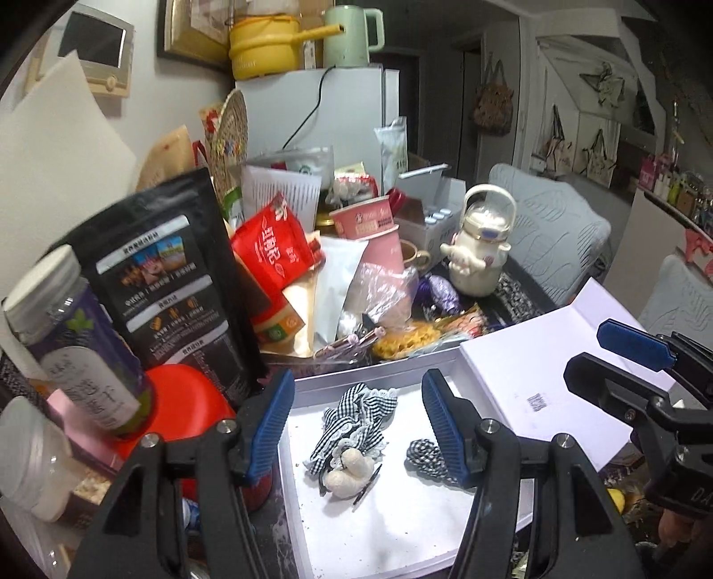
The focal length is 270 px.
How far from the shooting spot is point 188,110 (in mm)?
471

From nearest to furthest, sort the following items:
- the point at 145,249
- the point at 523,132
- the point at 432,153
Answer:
1. the point at 145,249
2. the point at 523,132
3. the point at 432,153

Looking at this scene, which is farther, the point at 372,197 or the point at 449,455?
the point at 372,197

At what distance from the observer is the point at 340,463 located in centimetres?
21.8

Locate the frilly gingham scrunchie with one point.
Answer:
(357, 423)

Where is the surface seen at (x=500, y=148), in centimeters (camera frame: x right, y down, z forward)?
(113.3, -119.1, 167.3)

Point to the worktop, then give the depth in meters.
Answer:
[513,307], 0.450 meters

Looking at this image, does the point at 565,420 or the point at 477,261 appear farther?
the point at 477,261

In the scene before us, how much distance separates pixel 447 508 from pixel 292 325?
25.6cm

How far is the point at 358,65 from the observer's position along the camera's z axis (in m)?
0.609

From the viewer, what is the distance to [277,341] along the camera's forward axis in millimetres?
281

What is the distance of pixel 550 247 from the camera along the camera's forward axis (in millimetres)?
509

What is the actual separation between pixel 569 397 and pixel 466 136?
3014 mm

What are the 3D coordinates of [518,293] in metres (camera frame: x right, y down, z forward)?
(0.329, -0.016, 0.483)

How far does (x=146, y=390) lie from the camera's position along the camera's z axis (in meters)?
0.135

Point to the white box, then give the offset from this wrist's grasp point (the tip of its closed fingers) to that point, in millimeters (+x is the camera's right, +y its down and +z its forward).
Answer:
(311, 526), offset (-42, 187, 68)

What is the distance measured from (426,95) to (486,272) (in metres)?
3.555

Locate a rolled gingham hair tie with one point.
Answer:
(424, 452)

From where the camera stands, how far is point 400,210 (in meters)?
0.466

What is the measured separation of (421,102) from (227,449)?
13.013 feet

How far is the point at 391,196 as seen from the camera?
16.32 inches
